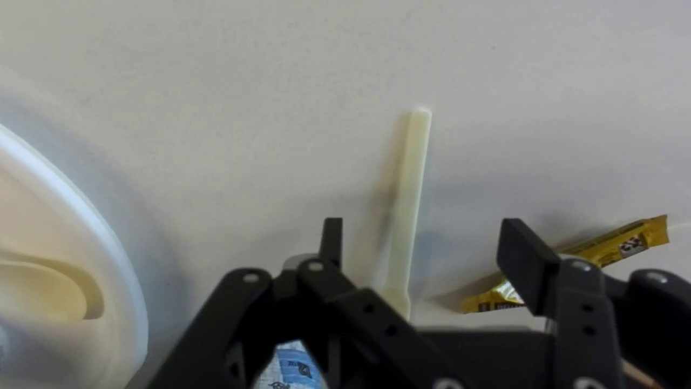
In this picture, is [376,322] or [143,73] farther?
[143,73]

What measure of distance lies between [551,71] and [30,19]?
20.9 cm

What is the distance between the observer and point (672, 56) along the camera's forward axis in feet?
0.546

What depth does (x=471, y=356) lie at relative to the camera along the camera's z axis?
0.286 feet

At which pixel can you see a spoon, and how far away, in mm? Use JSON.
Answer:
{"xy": [43, 291], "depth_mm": 201}

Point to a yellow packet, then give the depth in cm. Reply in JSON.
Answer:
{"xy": [615, 246], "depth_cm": 19.4}

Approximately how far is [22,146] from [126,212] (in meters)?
0.049

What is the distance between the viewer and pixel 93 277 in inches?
8.05

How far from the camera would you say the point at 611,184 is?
0.633ft

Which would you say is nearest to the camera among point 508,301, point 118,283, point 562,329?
point 562,329

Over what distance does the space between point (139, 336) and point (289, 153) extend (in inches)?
4.94

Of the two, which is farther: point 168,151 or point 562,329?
point 168,151

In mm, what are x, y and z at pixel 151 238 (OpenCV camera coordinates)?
(-99, 21, 200)

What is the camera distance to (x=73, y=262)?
0.200 metres

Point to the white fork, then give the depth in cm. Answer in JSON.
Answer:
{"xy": [408, 200], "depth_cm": 19.3}

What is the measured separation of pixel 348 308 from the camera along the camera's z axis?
9.4cm

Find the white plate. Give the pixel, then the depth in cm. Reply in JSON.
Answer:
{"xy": [127, 276], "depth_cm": 18.7}

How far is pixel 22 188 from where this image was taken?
181 millimetres

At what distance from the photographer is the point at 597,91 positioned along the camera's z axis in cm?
17.2

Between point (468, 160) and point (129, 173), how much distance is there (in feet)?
0.516

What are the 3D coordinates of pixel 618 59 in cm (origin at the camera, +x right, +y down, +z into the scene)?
(11.3, -5.7, 16.6)
